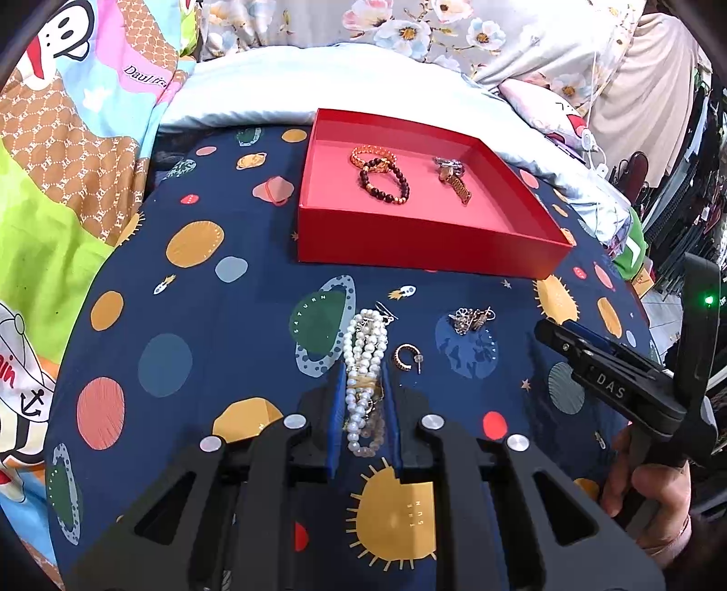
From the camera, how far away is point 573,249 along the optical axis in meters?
0.31

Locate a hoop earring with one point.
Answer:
[407,357]

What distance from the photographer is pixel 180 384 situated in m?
0.13

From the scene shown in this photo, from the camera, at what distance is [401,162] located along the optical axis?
13.01 inches

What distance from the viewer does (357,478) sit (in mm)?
124

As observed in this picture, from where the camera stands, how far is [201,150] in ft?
0.97

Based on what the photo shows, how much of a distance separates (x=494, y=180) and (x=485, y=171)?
26 mm

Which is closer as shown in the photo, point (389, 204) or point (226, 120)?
point (389, 204)

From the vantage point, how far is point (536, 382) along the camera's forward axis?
17.7 centimetres

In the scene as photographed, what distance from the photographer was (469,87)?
33.44 inches

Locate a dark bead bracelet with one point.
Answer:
[384,180]

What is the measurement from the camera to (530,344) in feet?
0.65

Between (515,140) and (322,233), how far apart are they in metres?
0.56

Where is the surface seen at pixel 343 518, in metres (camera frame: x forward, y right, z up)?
(0.108, -0.010, -0.114)

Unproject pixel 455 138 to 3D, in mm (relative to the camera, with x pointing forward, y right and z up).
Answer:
(346, 135, 229)

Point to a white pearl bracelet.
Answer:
(364,364)

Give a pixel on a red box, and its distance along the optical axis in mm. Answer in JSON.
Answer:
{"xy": [423, 246], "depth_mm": 195}

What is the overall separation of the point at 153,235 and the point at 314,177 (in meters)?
0.17

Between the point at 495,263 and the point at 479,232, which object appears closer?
the point at 479,232

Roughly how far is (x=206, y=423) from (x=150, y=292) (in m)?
0.11

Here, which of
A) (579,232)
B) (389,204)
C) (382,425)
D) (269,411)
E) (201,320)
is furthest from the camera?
(579,232)

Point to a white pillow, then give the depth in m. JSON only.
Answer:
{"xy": [282, 87], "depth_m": 0.390}

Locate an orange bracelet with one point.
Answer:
[369, 150]
